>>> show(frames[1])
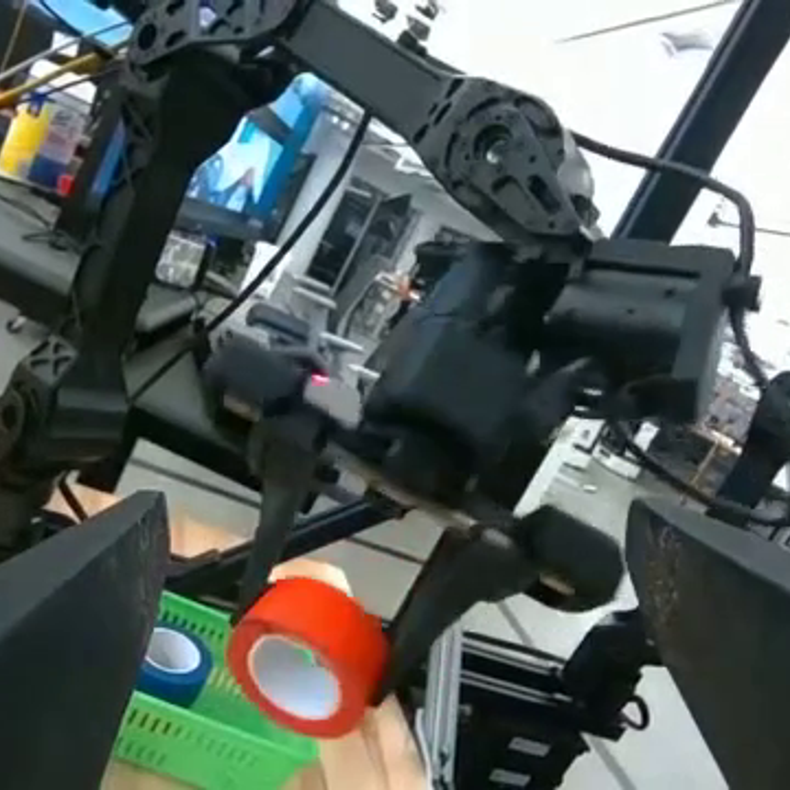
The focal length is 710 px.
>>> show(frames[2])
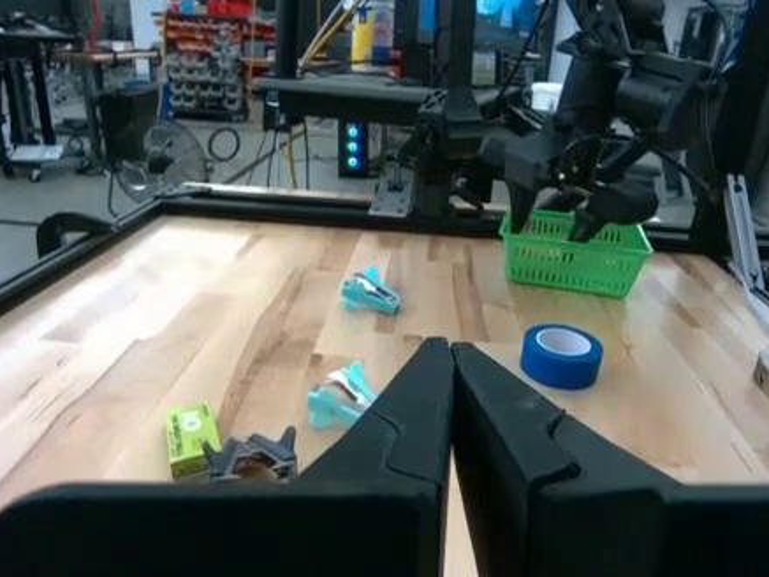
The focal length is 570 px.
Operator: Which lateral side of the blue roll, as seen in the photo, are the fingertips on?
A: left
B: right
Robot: A
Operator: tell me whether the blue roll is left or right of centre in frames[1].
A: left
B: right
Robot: A
